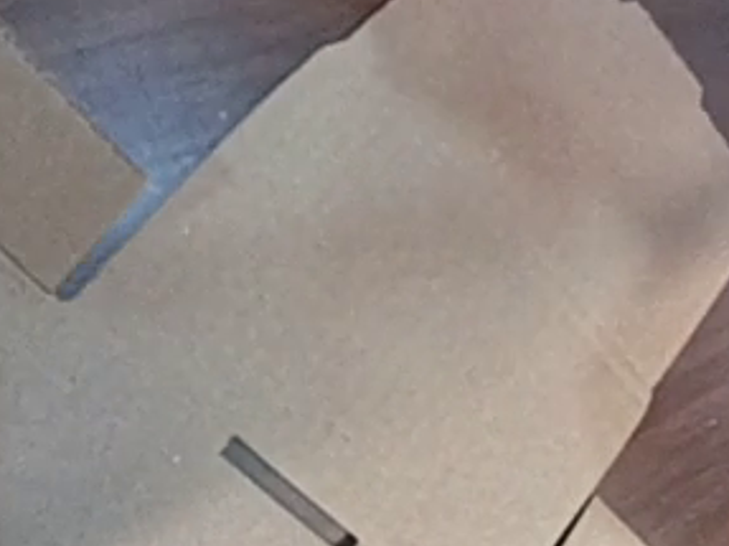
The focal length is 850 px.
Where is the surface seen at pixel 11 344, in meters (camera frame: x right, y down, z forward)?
(-0.052, 0.009, 0.118)

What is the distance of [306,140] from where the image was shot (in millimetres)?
138

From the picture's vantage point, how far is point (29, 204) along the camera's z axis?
12.1 cm

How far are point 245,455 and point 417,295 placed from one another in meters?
0.040

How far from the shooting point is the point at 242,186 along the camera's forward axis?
134 millimetres

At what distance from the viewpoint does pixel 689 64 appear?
0.178 m

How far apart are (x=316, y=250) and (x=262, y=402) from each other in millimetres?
26

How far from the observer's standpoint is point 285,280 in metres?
0.137

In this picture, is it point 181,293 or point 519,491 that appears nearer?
point 181,293

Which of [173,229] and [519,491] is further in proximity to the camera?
[519,491]

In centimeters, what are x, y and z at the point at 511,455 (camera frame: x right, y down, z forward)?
(2.7, 3.4, 15.6)

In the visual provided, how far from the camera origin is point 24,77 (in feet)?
0.394

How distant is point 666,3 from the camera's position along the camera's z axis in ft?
0.577

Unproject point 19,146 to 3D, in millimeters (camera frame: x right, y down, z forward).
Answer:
(-52, -19, 120)

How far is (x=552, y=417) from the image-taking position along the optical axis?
6.28 inches

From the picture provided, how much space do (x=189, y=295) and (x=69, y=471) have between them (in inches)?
1.27

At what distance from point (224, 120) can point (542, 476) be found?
0.088 m

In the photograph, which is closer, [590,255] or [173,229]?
[173,229]

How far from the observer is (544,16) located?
0.159 meters

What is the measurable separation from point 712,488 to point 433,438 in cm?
7.8

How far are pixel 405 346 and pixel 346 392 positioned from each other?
1.3 cm
